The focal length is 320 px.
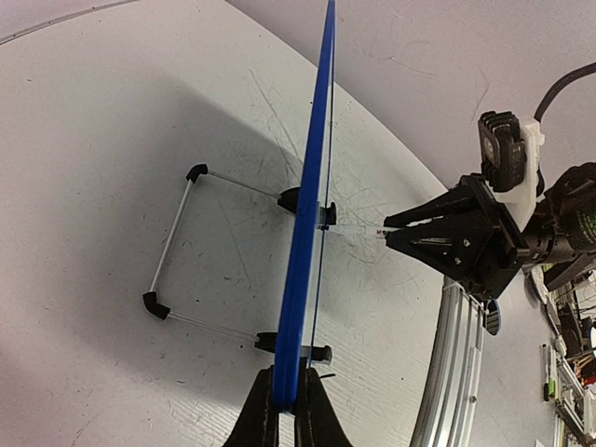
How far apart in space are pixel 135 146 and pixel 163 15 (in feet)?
1.016

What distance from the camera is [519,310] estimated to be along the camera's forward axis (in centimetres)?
57.4

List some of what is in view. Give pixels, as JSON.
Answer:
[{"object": "thin wire stand", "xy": [171, 237]}]

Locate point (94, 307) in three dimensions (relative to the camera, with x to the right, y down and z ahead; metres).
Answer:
(-0.152, 0.070, 0.207)

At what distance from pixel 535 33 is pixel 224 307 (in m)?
0.664

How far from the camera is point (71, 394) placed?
6.54 inches

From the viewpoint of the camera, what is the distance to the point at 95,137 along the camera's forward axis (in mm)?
275

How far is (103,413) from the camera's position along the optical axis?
172 millimetres

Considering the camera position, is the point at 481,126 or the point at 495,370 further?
the point at 495,370

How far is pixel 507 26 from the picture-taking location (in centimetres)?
40.8

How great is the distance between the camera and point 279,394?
71 millimetres

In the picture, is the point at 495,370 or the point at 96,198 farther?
the point at 495,370

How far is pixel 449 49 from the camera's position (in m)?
0.489

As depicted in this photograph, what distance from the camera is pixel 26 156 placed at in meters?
0.225

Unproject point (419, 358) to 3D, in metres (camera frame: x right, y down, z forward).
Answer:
(0.165, 0.178, 0.354)

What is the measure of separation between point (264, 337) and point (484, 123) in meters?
0.245

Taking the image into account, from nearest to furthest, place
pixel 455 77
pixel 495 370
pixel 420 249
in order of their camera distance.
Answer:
pixel 420 249, pixel 495 370, pixel 455 77

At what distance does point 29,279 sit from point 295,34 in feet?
2.060
